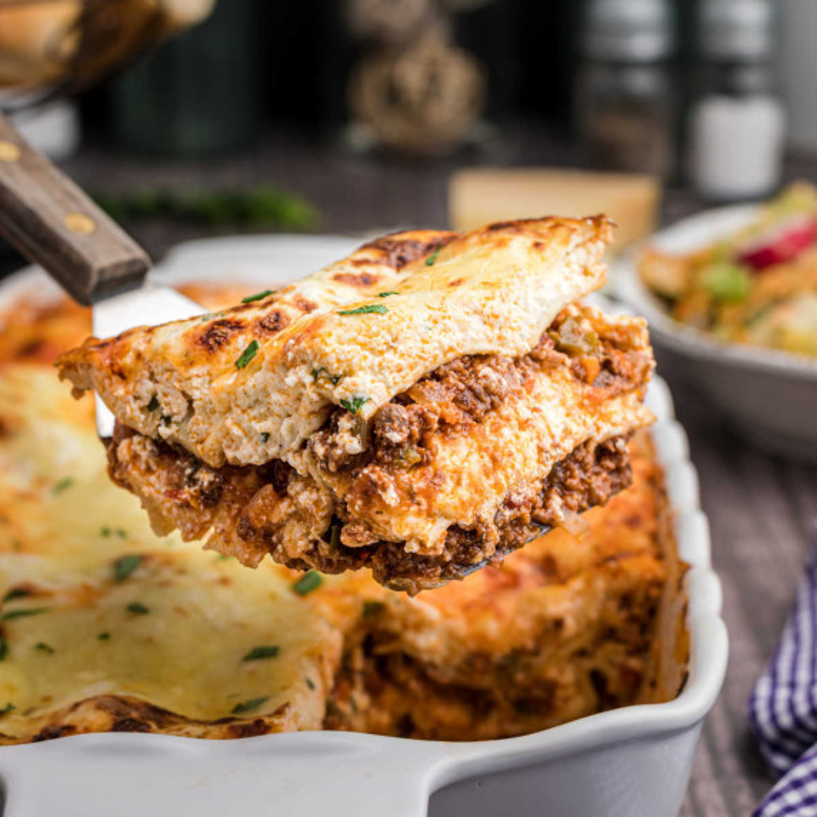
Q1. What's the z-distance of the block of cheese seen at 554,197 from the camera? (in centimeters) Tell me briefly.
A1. 88.3 centimetres from the camera.

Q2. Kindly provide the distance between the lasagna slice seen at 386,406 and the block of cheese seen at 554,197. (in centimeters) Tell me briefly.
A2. Roughly 54.0 centimetres.

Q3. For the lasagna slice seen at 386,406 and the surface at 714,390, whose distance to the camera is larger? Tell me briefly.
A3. The surface at 714,390 is deeper.

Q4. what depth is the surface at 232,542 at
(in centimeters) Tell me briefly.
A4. It's about 37.7 centimetres away.

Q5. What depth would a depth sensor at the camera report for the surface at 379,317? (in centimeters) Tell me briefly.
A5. 36.3 centimetres or so.

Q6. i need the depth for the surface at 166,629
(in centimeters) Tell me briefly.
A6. 41.7 centimetres.

